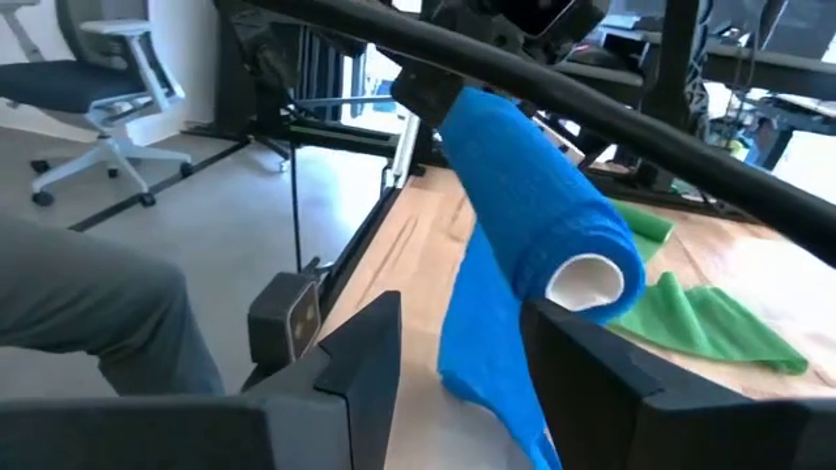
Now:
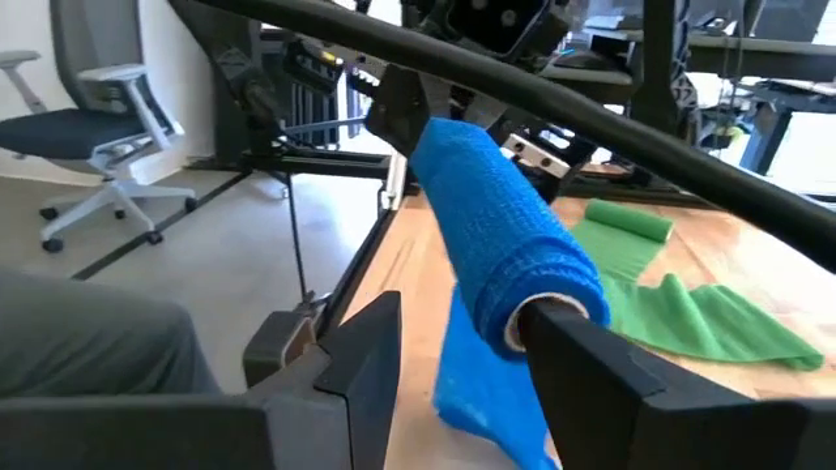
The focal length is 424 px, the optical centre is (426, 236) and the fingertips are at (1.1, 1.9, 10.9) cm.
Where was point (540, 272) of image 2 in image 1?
[589, 232]
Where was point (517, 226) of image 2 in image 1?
[566, 190]
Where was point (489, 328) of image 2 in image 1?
[530, 285]
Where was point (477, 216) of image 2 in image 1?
[519, 179]
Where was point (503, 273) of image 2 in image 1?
[551, 232]
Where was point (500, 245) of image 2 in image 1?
[549, 206]
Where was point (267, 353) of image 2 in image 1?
[272, 312]
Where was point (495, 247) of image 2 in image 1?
[543, 208]
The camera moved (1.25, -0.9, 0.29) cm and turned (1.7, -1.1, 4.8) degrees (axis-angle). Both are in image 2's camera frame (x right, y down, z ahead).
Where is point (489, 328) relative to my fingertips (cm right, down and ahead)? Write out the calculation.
Match in image 1: (530, 285)
Lens distortion: small
Without the rotation = (530, 285) rotated by (-1.7, 1.1, -4.8) degrees = (543, 289)
Disparity in x = 543 - 489 = 54 px
Pixels from centre = 543 - 426 = 117 px
Depth = (focal length × move right - pixels from centre × move ahead) / disparity = (424 × 1.25 - 117 × 0.29) / 54 = (530 - 33.93) / 54 = 496.07 / 54 = 9.2 cm
Right of the camera = (x - centre x) × depth / focal length = (489 - 426) × 9.2 / 424 = 1.4 cm
Down from the camera = (y - centre y) × depth / focal length = (328 - 236) × 9.2 / 424 = 2.0 cm
From the fingertips = (right, down, depth) - fingertips = (1.4, 2.0, 9.2) - (1.1, 1.9, 10.9) = (0.3, 0.1, -1.7) cm
Between the fingers? yes
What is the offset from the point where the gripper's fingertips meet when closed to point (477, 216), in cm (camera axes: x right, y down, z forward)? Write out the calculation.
Match in image 1: (519, 179)
Lens distortion: small
Without the rotation = (519, 179) rotated by (-1.7, 1.1, -4.8) degrees = (523, 184)
Disparity in x = 523 - 477 = 46 px
Pixels from centre = 523 - 426 = 97 px
Depth = (focal length × move right - pixels from centre × move ahead) / disparity = (424 × 1.25 - 97 × 0.29) / 46 = (530 - 28.13) / 46 = 501.87 / 46 = 10.9 cm
Right of the camera = (x - centre x) × depth / focal length = (477 - 426) × 10.9 / 424 = 1.3 cm
Down from the camera = (y - centre y) × depth / focal length = (216 - 236) × 10.9 / 424 = -0.5 cm
From the fingertips = (right, down, depth) - fingertips = (1.3, -0.5, 10.9) - (1.1, 1.9, 10.9) = (0.2, -2.4, 0.0) cm
Between the fingers? no
